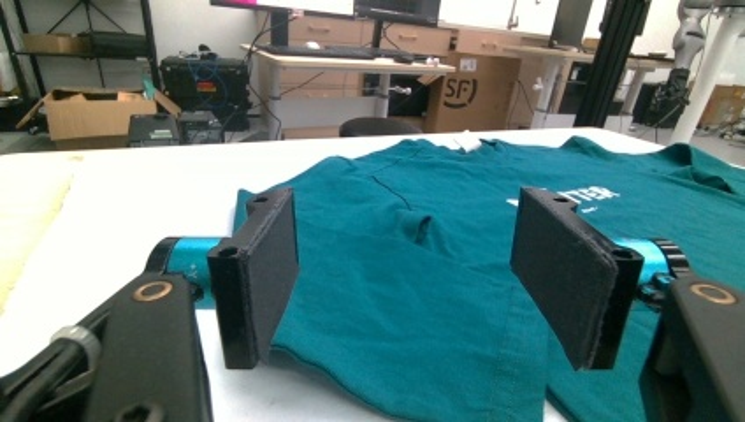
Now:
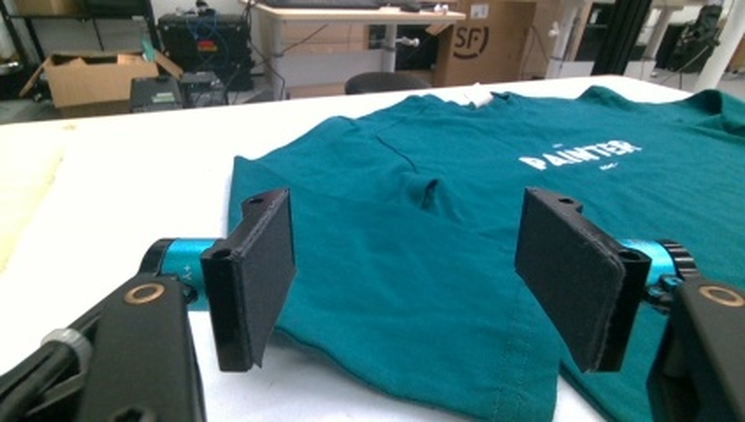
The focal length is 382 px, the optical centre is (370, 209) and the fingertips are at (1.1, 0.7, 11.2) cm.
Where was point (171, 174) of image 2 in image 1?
[174, 205]
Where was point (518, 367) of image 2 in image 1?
[507, 390]
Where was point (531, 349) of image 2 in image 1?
[519, 374]
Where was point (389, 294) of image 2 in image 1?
[385, 321]
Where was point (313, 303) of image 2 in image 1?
[314, 327]
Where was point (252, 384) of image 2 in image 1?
[253, 402]
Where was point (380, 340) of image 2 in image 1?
[377, 363]
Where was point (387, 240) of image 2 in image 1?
[383, 271]
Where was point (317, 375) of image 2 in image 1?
[316, 395]
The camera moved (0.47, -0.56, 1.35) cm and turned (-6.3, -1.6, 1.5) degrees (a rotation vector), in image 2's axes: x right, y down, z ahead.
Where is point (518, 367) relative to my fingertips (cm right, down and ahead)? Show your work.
In image 1: (507, 390)
Lens distortion: small
Corrected for the turn = (507, 390) rotated by (6.3, 1.6, -1.5) degrees = (517, 339)
Shift in y = 339 - 367 = -28 px
Pixels from centre = 339 - 209 = 130 px
Depth = (focal length * move down - pixels from centre * move ahead) / shift = (382 * (-0.56) - 130 * 1.35) / (-28) = (-213.92 - 175.5) / (-28) = -389.42 / (-28) = 13.9 cm
Right of the camera = (x - centre x) * depth / focal length = (518 - 370) * 13.9 / 382 = 5.4 cm
Down from the camera = (y - centre y) * depth / focal length = (367 - 209) * 13.9 / 382 = 5.7 cm
Offset = (right, down, depth) - fingertips = (5.4, 5.7, 13.9) - (1.1, 0.7, 11.2) = (4.3, 5.0, 2.7) cm
Between the fingers? no
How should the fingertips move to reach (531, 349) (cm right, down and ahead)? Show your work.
In image 1: (519, 374)
Lens distortion: small
Corrected for the turn = (519, 374) rotated by (6.3, 1.6, -1.5) degrees = (529, 324)
Shift in y = 324 - 349 = -25 px
Pixels from centre = 324 - 209 = 115 px
Depth = (focal length * move down - pixels from centre * move ahead) / shift = (382 * (-0.56) - 115 * 1.35) / (-25) = (-213.92 - 155.25) / (-25) = -369.17 / (-25) = 14.8 cm
Right of the camera = (x - centre x) * depth / focal length = (531 - 370) * 14.8 / 382 = 6.2 cm
Down from the camera = (y - centre y) * depth / focal length = (349 - 209) * 14.8 / 382 = 5.4 cm
Offset = (right, down, depth) - fingertips = (6.2, 5.4, 14.8) - (1.1, 0.7, 11.2) = (5.1, 4.7, 3.6) cm
Between the fingers? no
